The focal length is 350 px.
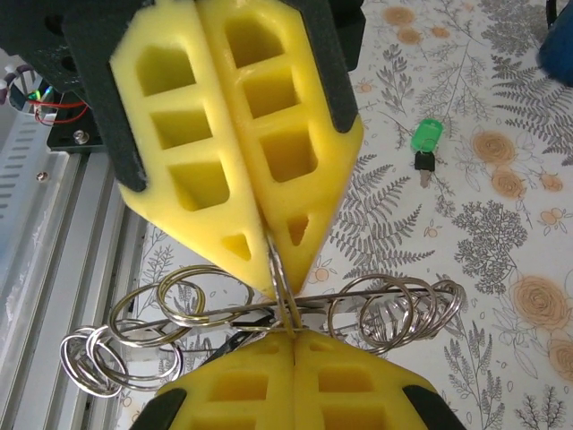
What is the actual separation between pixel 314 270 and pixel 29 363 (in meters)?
0.22

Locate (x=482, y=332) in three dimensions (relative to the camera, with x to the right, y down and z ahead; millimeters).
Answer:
(140, 86, 251)

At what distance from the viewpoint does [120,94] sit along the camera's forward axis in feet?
0.23

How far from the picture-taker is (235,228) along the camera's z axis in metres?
0.07

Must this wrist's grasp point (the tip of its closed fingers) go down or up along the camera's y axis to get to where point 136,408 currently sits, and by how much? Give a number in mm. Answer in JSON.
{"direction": "down", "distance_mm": 95}

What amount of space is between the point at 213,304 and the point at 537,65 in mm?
424

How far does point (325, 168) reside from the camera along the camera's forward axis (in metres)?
0.07

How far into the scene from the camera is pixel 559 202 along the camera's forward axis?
0.989ft

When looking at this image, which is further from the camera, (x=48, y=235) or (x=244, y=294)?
(x=48, y=235)

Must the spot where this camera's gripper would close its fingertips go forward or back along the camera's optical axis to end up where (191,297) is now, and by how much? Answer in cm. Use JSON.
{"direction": "forward", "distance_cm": 17.5}

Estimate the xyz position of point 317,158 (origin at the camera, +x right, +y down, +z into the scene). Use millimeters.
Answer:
(6, -12, 73)

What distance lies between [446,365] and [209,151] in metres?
0.24

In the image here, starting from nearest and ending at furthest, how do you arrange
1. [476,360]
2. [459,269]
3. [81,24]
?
[81,24], [476,360], [459,269]

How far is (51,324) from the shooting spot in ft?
0.86

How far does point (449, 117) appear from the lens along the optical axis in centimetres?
35.0

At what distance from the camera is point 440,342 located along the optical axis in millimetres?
249

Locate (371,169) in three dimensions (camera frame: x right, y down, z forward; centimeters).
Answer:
(7.5, -4.1, 32.2)

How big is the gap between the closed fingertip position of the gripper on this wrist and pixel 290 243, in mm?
35

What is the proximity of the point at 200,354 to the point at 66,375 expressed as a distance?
9.7 cm

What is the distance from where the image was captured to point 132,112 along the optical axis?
6.9 cm

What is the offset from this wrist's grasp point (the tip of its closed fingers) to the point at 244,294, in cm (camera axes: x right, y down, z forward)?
(-3.5, 2.5, 17.5)

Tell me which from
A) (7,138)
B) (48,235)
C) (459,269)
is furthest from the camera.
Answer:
(7,138)

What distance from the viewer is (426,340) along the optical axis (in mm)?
250

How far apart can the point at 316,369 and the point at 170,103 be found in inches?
2.37

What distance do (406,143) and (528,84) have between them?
0.16 metres

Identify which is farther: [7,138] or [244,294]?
[7,138]
